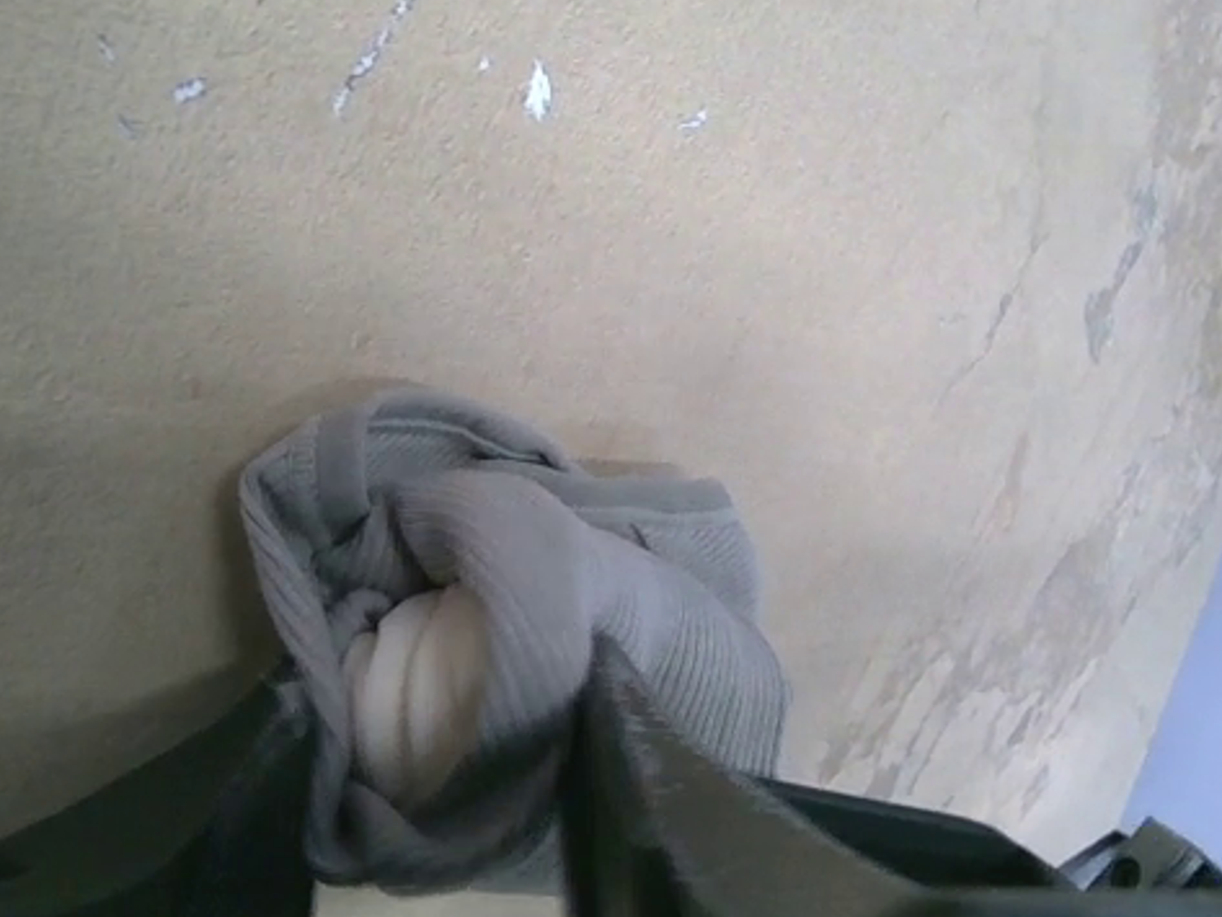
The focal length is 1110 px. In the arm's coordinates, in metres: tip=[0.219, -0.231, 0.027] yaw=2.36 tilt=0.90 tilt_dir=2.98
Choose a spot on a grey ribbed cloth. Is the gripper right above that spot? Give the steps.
Grey ribbed cloth: at (417, 492)
Going straight down, the gripper lands at: (469, 663)
Gap right in the picture ≈ -0.003 m
Gap up in the picture ≈ 0.024 m
Picture right, in the arm's axes = (cos(yaw), sin(yaw)) = (cos(2.36), sin(2.36)) = (-0.710, 0.704)
Picture up, in the arm's axes = (-sin(yaw), cos(yaw)) = (-0.704, -0.710)
Move = gap right · picture right + gap up · picture up = -0.003 · (-0.710, 0.704) + 0.024 · (-0.704, -0.710) = (-0.015, -0.019) m
Goal = tip + move = (0.219, -0.231) + (-0.015, -0.019) = (0.204, -0.250) m
Distance to move = √((-0.015)² + (-0.019)²) = 0.024 m
Lined up (within 0.02 m)? 0.024 ≥ 0.02, so no
